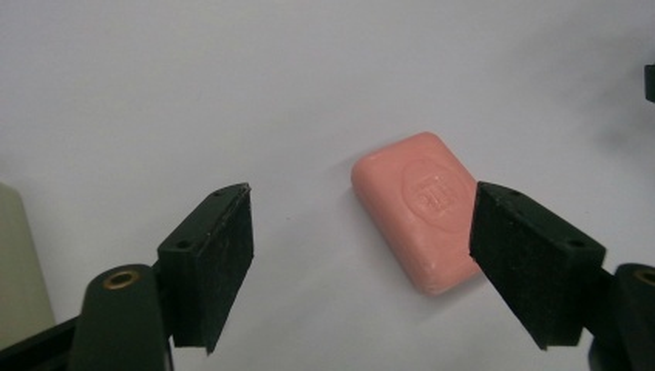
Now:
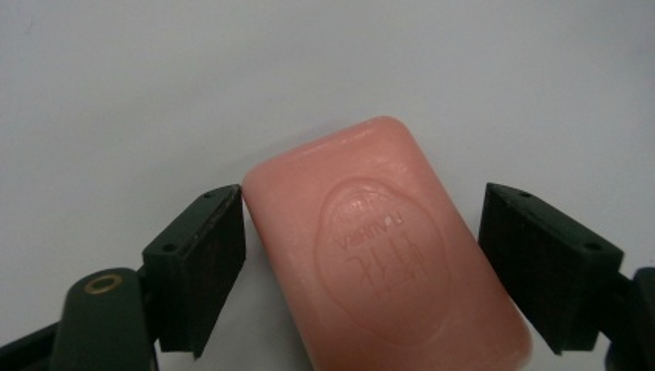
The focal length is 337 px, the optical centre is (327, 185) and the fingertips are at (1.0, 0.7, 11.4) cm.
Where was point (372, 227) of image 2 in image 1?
[429, 180]
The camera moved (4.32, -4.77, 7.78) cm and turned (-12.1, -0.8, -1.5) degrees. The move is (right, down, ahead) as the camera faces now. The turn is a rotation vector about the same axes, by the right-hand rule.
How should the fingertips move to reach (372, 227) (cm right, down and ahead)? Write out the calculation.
Same point in image 1: (429, 180)
Lens distortion: small
Without the rotation = (429, 180) rotated by (12.1, 0.8, 1.5) degrees = (438, 110)
Parallax in y = 110 - 227 = -117 px
Pixels from centre = 110 - 185 = -75 px
Depth = (focal length × move down - pixels from centre × move ahead) / parallax = (337 × (-4.77) - (-75) × 7.78) / (-117) = (-1607.49 - (-583.5)) / (-117) = -1023.99 / (-117) = 8.8 cm
Right of the camera = (x - centre x) × depth / focal length = (372 - 327) × 8.8 / 337 = 1.2 cm
Down from the camera = (y - centre y) × depth / focal length = (227 - 185) × 8.8 / 337 = 1.1 cm
Offset = (right, down, depth) - fingertips = (1.2, 1.1, 8.8) - (1.0, 0.7, 11.4) = (0.2, 0.4, -2.6) cm
If I closed now, would that point be between the fingertips? maybe
